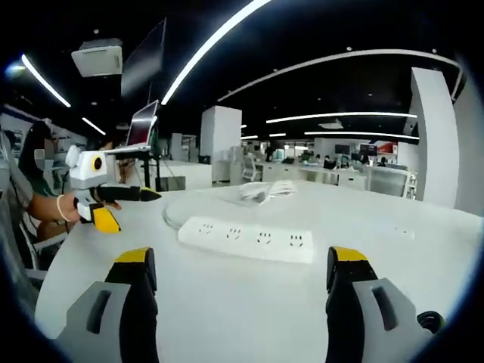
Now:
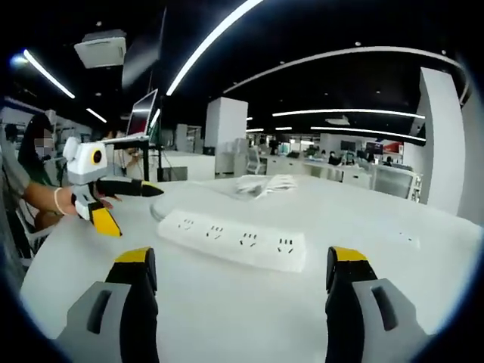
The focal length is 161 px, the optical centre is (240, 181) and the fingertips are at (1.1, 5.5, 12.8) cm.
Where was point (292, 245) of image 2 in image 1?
[302, 240]
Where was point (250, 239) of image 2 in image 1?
[259, 241]
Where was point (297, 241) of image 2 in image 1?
[306, 238]
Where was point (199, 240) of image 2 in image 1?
[215, 244]
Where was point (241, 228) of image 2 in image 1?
[250, 232]
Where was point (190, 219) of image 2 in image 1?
[208, 225]
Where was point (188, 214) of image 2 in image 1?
[205, 220]
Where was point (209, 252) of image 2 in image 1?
[220, 253]
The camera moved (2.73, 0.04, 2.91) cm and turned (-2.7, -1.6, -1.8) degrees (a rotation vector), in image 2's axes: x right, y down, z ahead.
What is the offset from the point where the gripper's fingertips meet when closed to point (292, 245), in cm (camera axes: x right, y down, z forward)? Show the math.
Same point in image 1: (302, 240)
Lens distortion: too large to triangulate
Depth by eye ≈ 17.1 cm
Right of the camera ≈ 6.1 cm
Down from the camera ≈ 7.4 cm
From the fingertips = (right, down, depth) - fingertips = (6.1, 7.4, 17.1) - (1.1, 5.5, 12.8) = (5.0, 1.9, 4.3) cm
Between the fingers? no
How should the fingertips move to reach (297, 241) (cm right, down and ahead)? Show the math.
Same point in image 1: (306, 238)
Lens distortion: too large to triangulate
Depth by eye ≈ 17.6 cm
Right of the camera ≈ 6.9 cm
Down from the camera ≈ 7.2 cm
From the fingertips = (right, down, depth) - fingertips = (6.9, 7.2, 17.6) - (1.1, 5.5, 12.8) = (5.8, 1.7, 4.8) cm
Between the fingers? no
